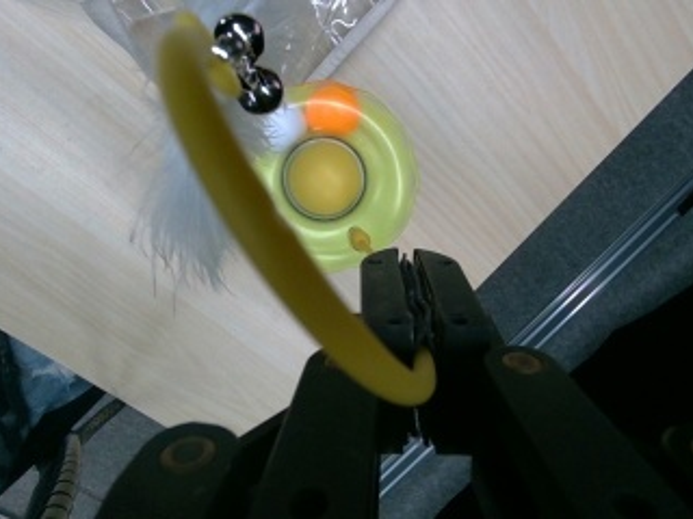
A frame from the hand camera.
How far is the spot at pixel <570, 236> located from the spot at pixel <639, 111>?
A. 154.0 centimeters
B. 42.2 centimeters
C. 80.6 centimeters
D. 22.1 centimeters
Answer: C. 80.6 centimeters
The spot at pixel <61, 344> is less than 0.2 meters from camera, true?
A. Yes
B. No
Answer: B. No
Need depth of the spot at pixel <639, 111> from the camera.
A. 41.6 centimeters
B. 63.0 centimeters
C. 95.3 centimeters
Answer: A. 41.6 centimeters
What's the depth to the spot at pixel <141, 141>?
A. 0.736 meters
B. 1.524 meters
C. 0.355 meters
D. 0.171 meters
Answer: C. 0.355 meters
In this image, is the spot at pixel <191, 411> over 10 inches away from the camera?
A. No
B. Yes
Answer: B. Yes
